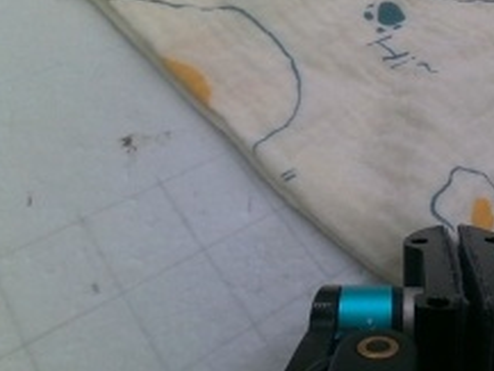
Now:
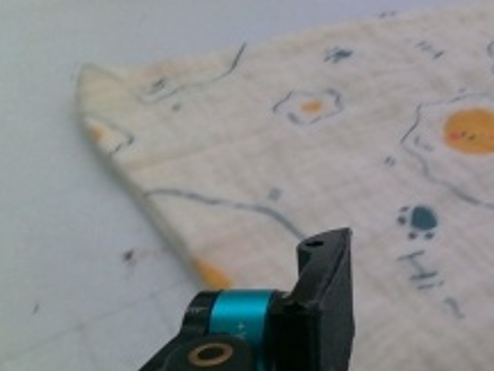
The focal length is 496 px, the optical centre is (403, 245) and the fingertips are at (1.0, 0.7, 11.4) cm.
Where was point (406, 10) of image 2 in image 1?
out of view
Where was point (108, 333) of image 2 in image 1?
[113, 226]
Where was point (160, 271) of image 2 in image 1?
[165, 157]
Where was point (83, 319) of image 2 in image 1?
[83, 212]
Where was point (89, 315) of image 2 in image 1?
[91, 207]
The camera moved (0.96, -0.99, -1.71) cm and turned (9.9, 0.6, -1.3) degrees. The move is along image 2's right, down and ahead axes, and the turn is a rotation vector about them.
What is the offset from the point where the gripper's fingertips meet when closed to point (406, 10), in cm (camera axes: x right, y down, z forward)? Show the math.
Match in image 1: out of view, so can't triangulate
Estimated depth ≈ 30.3 cm
Right of the camera = (x - centre x) * depth / focal length = (406 - 403) * 30.3 / 496 = 0.2 cm
Down from the camera = (y - centre y) * depth / focal length = (10 - 245) * 30.3 / 496 = -14.4 cm
Offset = (right, down, depth) - fingertips = (0.2, -14.4, 30.3) - (1.0, 0.7, 11.4) = (-0.8, -15.1, 18.9) cm
Between the fingers? no
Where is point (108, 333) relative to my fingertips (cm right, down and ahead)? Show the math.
Match in image 1: (113, 226)
Lens distortion: small
Without the rotation = (113, 226) rotated by (-9.9, -0.6, 1.3) degrees = (103, 305)
Parallax in y = 305 - 333 = -28 px
Pixels from centre = 305 - 245 = 60 px
Depth = (focal length * move down - pixels from centre * move ahead) / parallax = (496 * (-0.99) - 60 * (-1.71)) / (-28) = (-491.04 - (-102.6)) / (-28) = -388.44 / (-28) = 13.9 cm
Right of the camera = (x - centre x) * depth / focal length = (108 - 403) * 13.9 / 496 = -8.3 cm
Down from the camera = (y - centre y) * depth / focal length = (333 - 245) * 13.9 / 496 = 2.5 cm
Offset = (right, down, depth) - fingertips = (-8.3, 2.5, 13.9) - (1.0, 0.7, 11.4) = (-9.3, 1.8, 2.5) cm
Between the fingers? no
